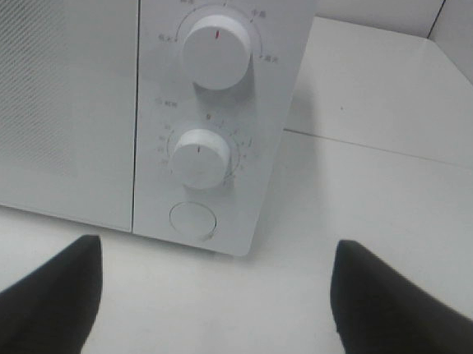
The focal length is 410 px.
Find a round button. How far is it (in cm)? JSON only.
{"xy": [216, 48], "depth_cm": 21.6}
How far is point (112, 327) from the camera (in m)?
0.275
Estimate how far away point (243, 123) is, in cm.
25.6
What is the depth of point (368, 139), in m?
0.546
